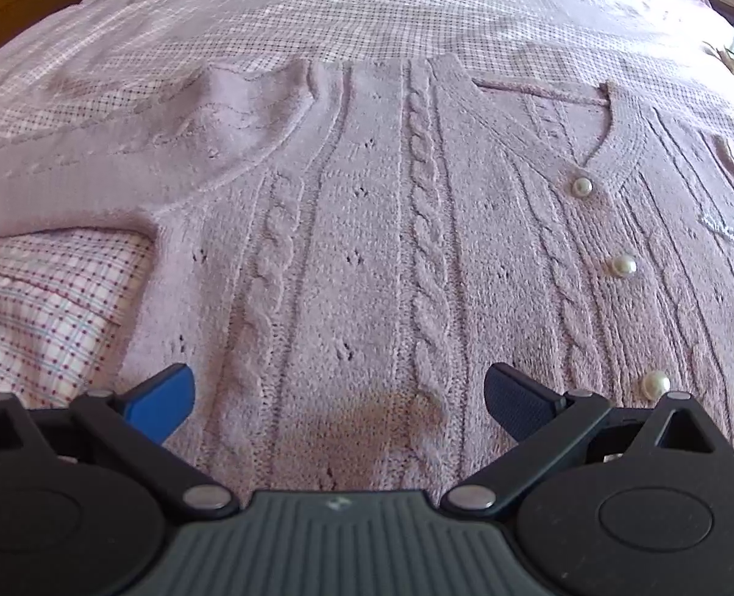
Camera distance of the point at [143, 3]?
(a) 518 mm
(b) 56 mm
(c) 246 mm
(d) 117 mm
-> a
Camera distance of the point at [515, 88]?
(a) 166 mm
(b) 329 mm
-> b
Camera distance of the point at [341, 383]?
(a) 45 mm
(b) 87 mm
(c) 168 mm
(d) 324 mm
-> c
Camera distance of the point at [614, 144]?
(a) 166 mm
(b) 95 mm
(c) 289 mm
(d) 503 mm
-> c
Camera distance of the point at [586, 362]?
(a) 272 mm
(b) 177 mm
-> b
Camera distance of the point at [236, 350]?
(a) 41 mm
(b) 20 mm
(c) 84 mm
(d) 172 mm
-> d
